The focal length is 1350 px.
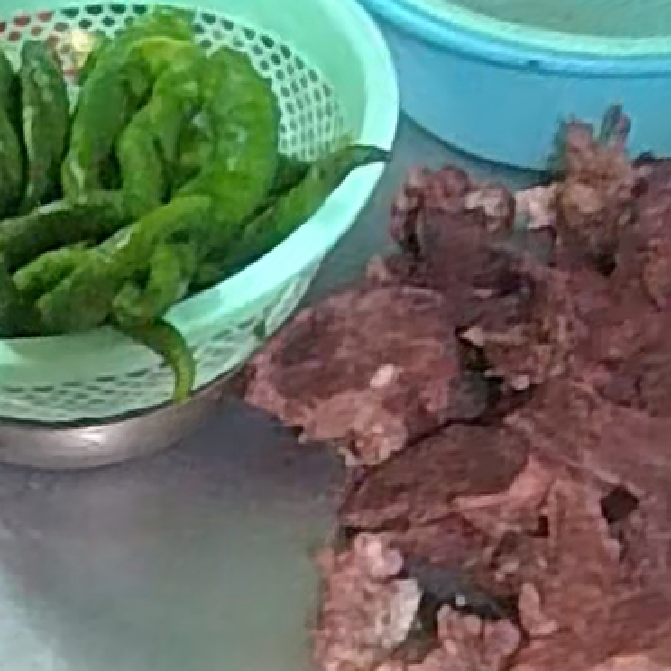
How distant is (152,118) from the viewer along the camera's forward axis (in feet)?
2.33

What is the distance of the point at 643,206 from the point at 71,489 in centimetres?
36.2

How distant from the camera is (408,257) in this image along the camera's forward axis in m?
0.79

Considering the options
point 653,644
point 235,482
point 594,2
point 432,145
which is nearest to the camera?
point 653,644

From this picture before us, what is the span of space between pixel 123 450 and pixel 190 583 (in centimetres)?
7.4

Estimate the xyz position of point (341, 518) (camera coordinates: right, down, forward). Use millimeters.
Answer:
(3, 91, 664)

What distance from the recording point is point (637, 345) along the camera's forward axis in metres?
0.72

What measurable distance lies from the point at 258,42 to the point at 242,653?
34.3cm

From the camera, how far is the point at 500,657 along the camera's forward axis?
587 mm

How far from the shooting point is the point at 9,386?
588 millimetres

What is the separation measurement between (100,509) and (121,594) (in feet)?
0.24

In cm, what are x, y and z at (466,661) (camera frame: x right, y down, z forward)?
(5.7, 14.2, 58.6)

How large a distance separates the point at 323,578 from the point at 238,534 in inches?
2.62

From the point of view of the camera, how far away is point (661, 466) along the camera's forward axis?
649 millimetres

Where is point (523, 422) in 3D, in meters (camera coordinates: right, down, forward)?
(0.095, 0.044, 0.682)

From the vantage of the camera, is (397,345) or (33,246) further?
(397,345)

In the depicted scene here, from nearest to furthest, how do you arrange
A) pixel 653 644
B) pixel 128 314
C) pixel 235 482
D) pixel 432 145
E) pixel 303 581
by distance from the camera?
1. pixel 128 314
2. pixel 653 644
3. pixel 303 581
4. pixel 235 482
5. pixel 432 145

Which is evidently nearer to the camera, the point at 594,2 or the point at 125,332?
the point at 125,332

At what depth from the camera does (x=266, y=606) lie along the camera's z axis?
2.066ft

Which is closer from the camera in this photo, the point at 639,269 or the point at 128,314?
the point at 128,314

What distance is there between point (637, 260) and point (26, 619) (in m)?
0.37

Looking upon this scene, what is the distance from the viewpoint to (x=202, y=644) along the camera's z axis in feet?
2.03

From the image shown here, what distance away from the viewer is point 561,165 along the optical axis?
859mm
